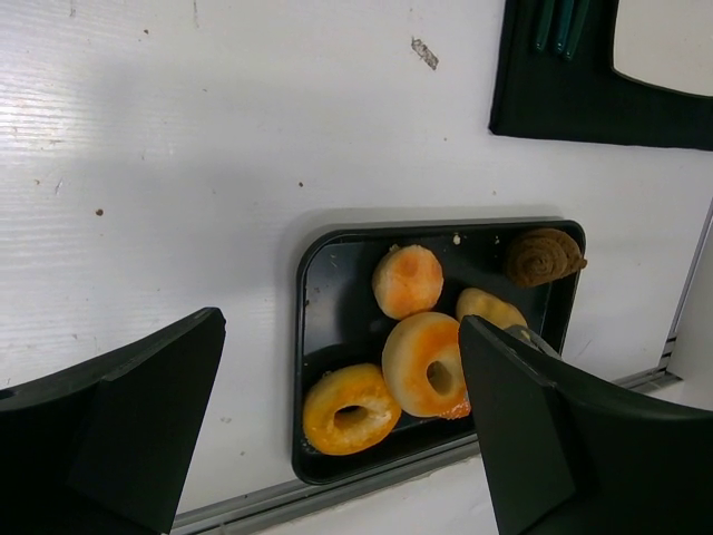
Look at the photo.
Could you work out the distance between the round bun at (407, 282) and the dark brown pastry at (543, 256), in m?
0.148 m
Which is further into the scene, the dark brown pastry at (543, 256) or the spot at pixel (679, 198)?
the spot at pixel (679, 198)
Could you check if the round bun at (407, 282) is closer to the camera than 0.3 m?
no
In terms of distance from the camera, by what margin does the spot at pixel (604, 280) exceed the spot at pixel (308, 324), in m?
0.200 m
